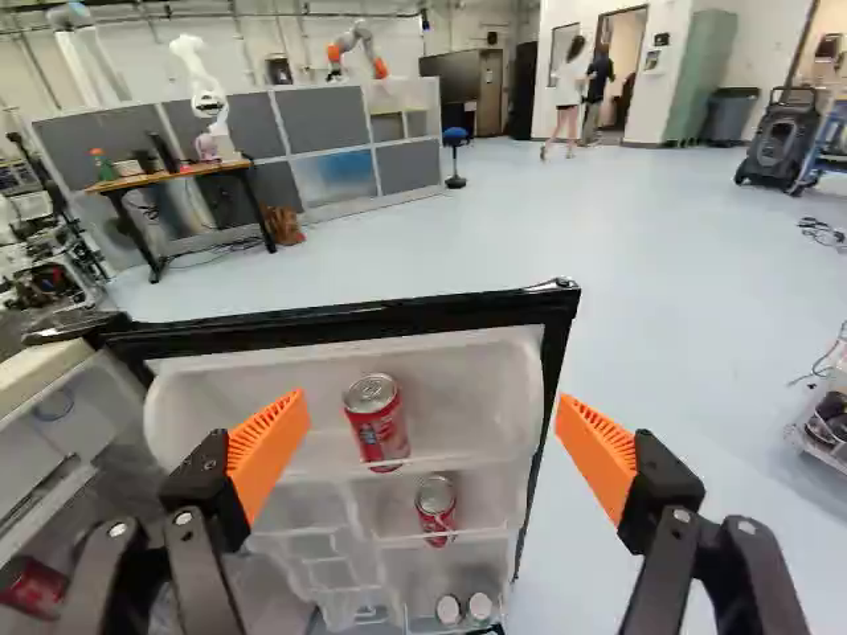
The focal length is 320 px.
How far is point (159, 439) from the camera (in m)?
0.30
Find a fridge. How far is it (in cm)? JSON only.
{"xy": [125, 406], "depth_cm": 35.7}
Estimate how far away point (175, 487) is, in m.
0.10
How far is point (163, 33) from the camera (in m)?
4.87
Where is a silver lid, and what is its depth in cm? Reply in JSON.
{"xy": [372, 393], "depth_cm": 31.2}
